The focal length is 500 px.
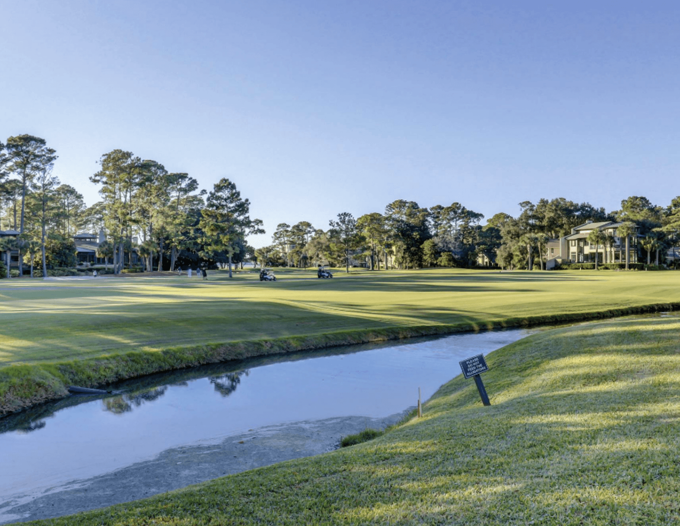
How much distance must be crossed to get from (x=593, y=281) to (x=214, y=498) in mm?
58972

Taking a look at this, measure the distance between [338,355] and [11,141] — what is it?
68.7 metres

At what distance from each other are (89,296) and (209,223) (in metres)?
36.2

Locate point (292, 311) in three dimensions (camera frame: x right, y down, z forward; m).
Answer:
(-2.83, 2.90, 30.00)

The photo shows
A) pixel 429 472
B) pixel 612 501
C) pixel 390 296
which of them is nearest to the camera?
pixel 612 501

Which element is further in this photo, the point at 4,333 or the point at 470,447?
the point at 4,333

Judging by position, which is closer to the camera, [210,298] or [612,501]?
[612,501]

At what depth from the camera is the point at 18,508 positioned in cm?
825

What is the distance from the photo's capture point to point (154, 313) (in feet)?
83.3

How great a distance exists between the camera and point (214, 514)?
550 centimetres

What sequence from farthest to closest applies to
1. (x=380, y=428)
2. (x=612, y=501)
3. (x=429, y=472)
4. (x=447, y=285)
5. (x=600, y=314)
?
(x=447, y=285)
(x=600, y=314)
(x=380, y=428)
(x=429, y=472)
(x=612, y=501)

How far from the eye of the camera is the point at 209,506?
580 cm

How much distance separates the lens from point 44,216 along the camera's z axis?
235ft

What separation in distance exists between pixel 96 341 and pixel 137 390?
4.62 meters

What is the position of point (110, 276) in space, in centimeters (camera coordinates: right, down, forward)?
(-3225, 182, 7075)

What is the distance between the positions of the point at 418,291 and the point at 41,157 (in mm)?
59819

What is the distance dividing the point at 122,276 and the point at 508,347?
61.6 metres

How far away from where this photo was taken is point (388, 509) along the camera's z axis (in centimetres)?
513

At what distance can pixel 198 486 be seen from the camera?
7137 mm

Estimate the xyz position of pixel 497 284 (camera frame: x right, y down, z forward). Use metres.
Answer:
(17.38, 2.32, 55.50)

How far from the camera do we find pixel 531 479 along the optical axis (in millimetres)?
5379

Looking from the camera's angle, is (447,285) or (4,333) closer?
(4,333)

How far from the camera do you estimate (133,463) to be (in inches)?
408
